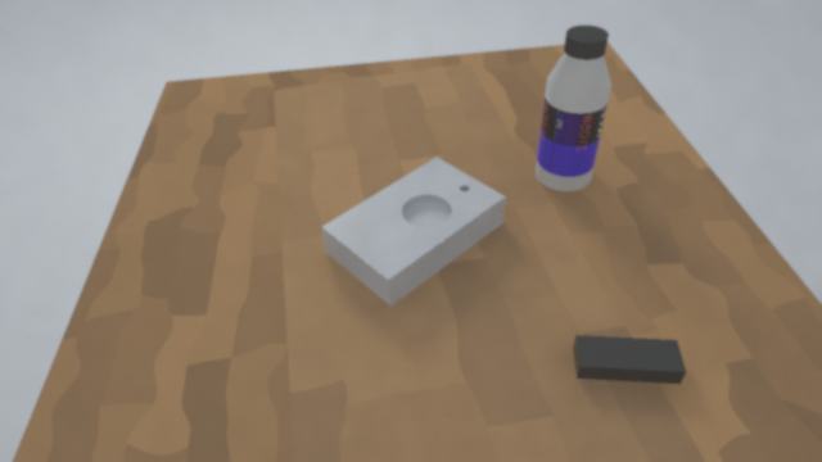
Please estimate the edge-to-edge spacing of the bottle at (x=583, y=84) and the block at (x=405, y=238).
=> approx. 2.4 in
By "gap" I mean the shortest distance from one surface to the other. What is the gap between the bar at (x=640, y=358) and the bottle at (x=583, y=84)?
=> approx. 6.3 in
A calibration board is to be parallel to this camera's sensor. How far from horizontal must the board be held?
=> approx. 47 degrees
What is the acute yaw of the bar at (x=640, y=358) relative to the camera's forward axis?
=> approx. 82 degrees
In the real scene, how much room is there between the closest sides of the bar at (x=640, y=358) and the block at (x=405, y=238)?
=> approx. 4.3 in
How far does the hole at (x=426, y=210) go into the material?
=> approx. 0.3 in
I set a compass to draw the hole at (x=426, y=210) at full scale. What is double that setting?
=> approx. 1.5 in
